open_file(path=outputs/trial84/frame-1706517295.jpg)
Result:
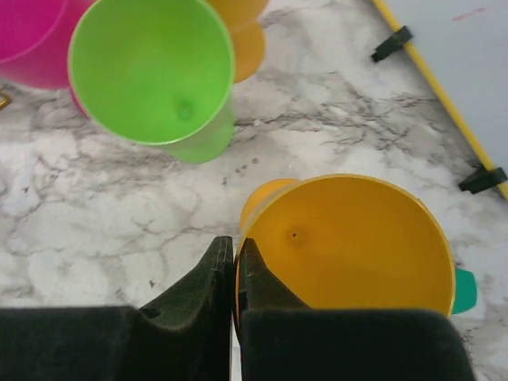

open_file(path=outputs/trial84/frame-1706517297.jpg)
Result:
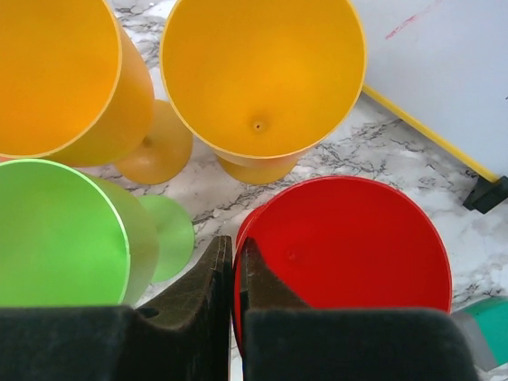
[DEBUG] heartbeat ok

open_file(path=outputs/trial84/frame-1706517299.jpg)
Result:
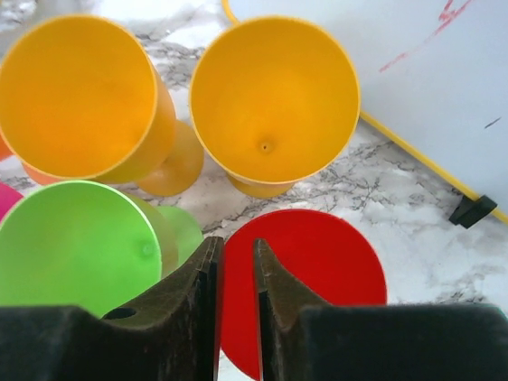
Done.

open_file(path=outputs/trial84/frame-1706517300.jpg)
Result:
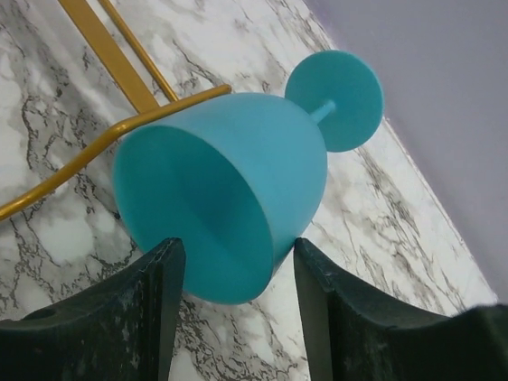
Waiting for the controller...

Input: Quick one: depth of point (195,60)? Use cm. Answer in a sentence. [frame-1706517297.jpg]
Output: The image puts point (195,60) at a depth of 17.2 cm.
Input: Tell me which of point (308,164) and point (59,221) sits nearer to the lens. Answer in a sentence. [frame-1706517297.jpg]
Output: Looking at point (308,164) and point (59,221), the camera sits closer to point (59,221).
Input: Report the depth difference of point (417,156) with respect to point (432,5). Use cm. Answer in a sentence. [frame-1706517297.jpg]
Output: Seen from the camera, point (417,156) lies further off than point (432,5) by about 7.3 cm.
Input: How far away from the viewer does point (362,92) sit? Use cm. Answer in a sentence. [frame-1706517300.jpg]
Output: The depth of point (362,92) is 24.1 cm.
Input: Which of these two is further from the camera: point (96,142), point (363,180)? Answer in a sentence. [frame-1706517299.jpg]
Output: Given point (96,142) and point (363,180), the farther one from the lens is point (363,180).
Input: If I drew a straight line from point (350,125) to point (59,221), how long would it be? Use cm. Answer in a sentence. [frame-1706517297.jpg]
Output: Between point (350,125) and point (59,221), the distance is 23.5 cm.
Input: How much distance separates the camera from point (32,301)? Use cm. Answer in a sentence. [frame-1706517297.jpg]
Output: In camera coordinates, point (32,301) has a depth of 17.7 cm.
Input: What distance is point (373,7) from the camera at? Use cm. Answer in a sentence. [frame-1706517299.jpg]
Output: The range from the camera to point (373,7) is 26.5 cm.
